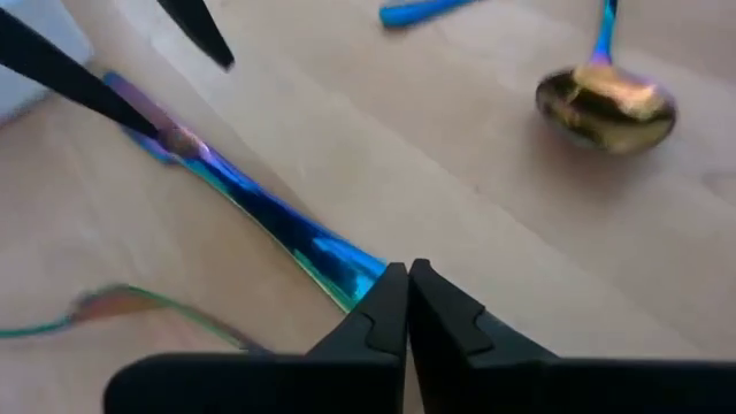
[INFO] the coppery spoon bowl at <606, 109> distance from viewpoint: 11.8 centimetres.
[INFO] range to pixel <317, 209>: 14.3 centimetres.
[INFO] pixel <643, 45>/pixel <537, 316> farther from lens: Pixel <643, 45>.
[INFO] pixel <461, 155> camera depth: 14.3 centimetres.
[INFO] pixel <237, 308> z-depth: 12.9 centimetres.
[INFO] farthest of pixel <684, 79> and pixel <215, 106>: Pixel <215, 106>.
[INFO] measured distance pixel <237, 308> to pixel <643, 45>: 19.0 centimetres.
